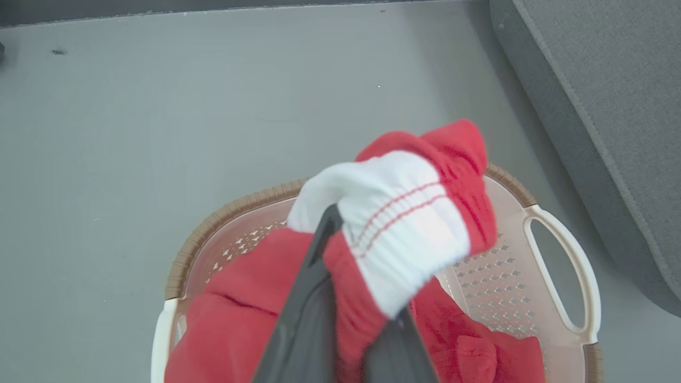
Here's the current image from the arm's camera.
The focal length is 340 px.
Would you say the spot at pixel <149, 69> or the spot at pixel <680, 224> is farther from the camera?
Answer:
spot at pixel <149, 69>
What's the distance from my viewpoint to the spot at pixel <446, 313> (millimetres)? No need to be exact.
Answer:
340
the depth at the spot at pixel <258, 58> (millimetres)? No need to be exact.
Answer:
466
